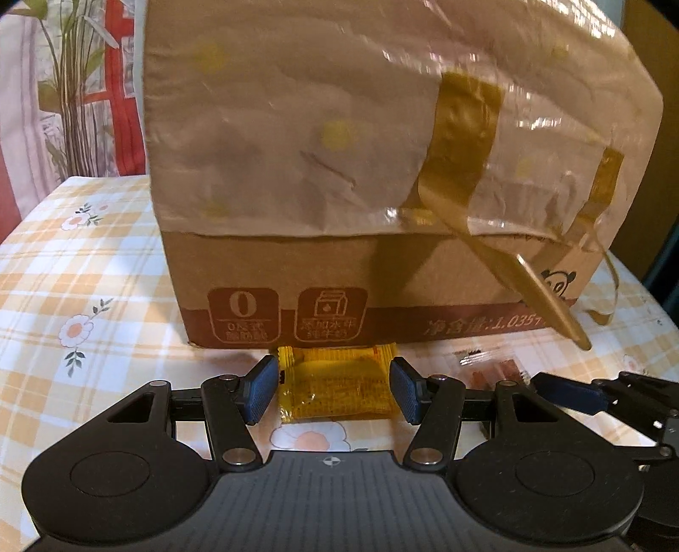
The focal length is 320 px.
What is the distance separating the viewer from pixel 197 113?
8.9cm

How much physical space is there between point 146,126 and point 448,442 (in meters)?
0.14

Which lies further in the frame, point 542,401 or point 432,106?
point 432,106

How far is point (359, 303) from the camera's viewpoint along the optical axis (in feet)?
0.53

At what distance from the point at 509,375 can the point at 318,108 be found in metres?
0.20

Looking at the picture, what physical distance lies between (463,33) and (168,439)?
0.490ft

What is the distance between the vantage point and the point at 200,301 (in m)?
0.15

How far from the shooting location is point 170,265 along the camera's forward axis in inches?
5.18

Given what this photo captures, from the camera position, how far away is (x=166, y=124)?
0.09 meters

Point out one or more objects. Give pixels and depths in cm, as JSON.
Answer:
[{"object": "tablecloth", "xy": [85, 271], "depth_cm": 20.9}, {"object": "cardboard box", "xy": [382, 271], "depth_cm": 15.0}]

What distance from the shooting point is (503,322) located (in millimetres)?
199

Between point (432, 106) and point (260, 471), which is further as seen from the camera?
point (432, 106)

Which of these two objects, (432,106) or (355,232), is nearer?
(432,106)

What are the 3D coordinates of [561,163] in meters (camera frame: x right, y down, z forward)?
(0.111, -0.060, 0.115)

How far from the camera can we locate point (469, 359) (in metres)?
0.19

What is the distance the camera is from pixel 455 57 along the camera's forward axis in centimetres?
8.3

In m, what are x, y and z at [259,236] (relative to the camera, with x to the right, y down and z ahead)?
(-0.029, -0.021, 0.126)

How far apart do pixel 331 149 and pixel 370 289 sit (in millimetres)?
74
